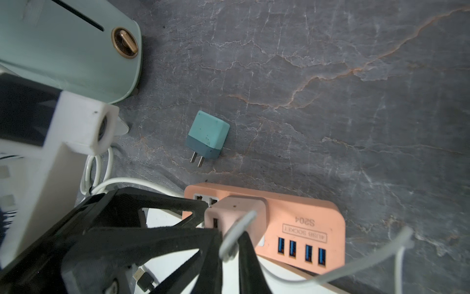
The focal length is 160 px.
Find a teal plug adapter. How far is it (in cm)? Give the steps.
Pixel: (206, 137)
Endpoints: (188, 133), (221, 148)
Span in the image = √((221 − 188)² + (148 − 133)²) = 36 px
Actual span ≈ 4.4 cm
Distance from the camera = focal length × actual span / span in the image = 160 × 4.4 / 36 = 19.6 cm
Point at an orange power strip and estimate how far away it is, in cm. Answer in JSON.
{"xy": [306, 231], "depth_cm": 13.6}
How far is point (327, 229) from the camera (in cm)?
13.0
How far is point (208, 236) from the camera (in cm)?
11.1
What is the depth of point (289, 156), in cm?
17.6
